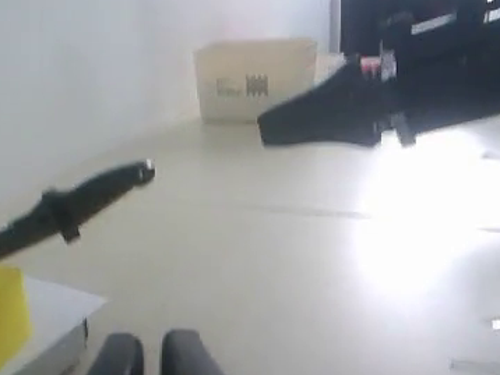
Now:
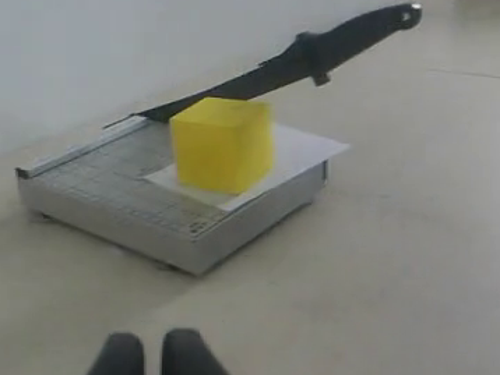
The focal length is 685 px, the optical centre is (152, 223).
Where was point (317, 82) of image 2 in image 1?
[67, 239]
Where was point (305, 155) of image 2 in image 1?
[64, 315]
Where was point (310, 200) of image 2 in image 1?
[74, 362]
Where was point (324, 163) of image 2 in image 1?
[84, 323]
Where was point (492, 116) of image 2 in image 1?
[240, 247]
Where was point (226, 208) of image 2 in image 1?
out of view
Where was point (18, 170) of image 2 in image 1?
out of view
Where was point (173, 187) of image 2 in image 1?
out of view
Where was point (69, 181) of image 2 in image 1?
out of view
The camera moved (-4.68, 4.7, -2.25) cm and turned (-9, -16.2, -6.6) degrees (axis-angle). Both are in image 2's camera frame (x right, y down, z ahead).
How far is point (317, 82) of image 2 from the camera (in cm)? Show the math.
In image 1: (67, 239)
Lens distortion: small
With the camera's turn undone = (67, 239) rotated by (9, 16.2, 6.6) degrees = (267, 131)
Parallax in x = 267 - 317 = -50 px
Pixels from centre = 267 - 152 = 115 px
Depth = (focal length * move right - pixels from centre * move ahead) / parallax = (685 * (-4.68) - 115 * (-2.25)) / (-50) = (-3205.8 - (-258.75)) / (-50) = -2947.05 / (-50) = 58.9 cm
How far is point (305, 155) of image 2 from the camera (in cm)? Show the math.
In image 1: (64, 315)
Lens distortion: small
With the camera's turn undone = (64, 315) rotated by (9, 16.2, 6.6) degrees = (255, 207)
Parallax in y = 207 - 155 = 52 px
Pixels from centre = 207 - 223 = -16 px
Depth = (focal length * move down - pixels from centre * move ahead) / parallax = (685 * 4.7 - (-16) * (-2.25)) / 52 = (3219.5 - 36) / 52 = 3183.5 / 52 = 61.2 cm
